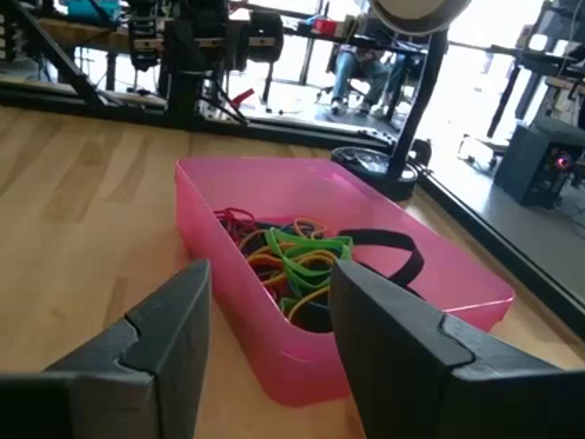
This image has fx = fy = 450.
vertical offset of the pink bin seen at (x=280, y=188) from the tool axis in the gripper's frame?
down by 0.099 meters
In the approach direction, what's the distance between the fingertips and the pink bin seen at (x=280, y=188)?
approx. 0.376 meters
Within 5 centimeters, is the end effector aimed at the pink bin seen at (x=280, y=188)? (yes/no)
no
